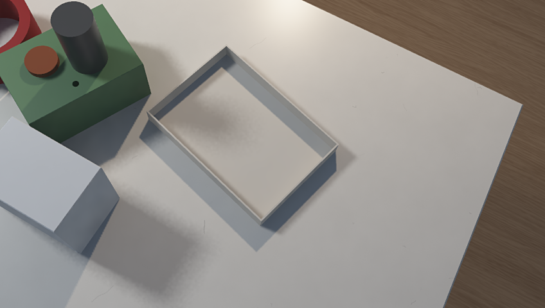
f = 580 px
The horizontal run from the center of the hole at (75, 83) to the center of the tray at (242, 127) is 17 cm.
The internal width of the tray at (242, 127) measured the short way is 12 cm.
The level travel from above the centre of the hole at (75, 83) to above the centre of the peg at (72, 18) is 3 cm.
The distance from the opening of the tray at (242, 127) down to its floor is 2 cm.
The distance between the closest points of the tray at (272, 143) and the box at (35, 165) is 8 cm.
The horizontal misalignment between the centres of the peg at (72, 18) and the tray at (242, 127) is 17 cm.
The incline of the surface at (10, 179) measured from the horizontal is 0°.
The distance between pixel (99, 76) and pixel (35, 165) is 12 cm.
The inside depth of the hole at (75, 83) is 1 cm.
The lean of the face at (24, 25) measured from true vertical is 90°.
